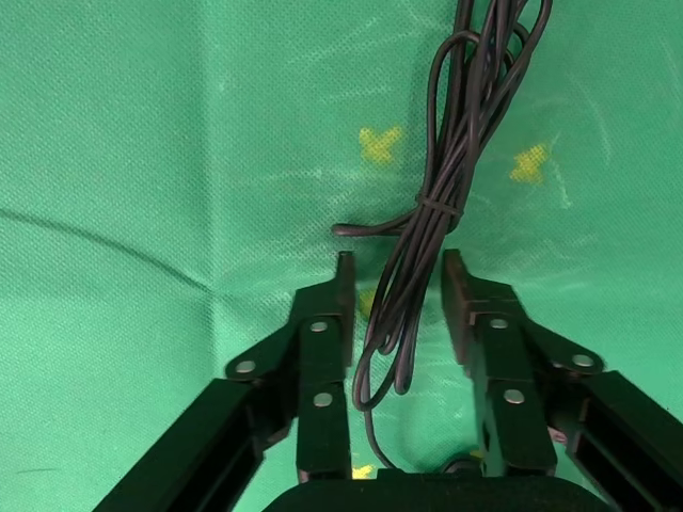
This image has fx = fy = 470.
How far away does point <173, 344> sit from the point where this was shot?
About 167 mm.
How far is point <115, 206> from me, looking through this camera?
About 150 mm.
How far away does point <375, 492> sit from the point where this was shot?
Close to 62 mm.
What's the depth to point <188, 235>?
It's roughly 155 mm from the lens.
Give an estimate of the distance between point <20, 330> and point <492, 53>.
I get 176 mm.
Which is nearest the camera out of point <20, 330> and point <492, 53>?
Point <492, 53> is nearer.
If I drew a straight line from point <115, 206> to point <375, 492>, how long would it be?
approx 125 mm
Camera distance of point <80, 484>?
Close to 184 mm.
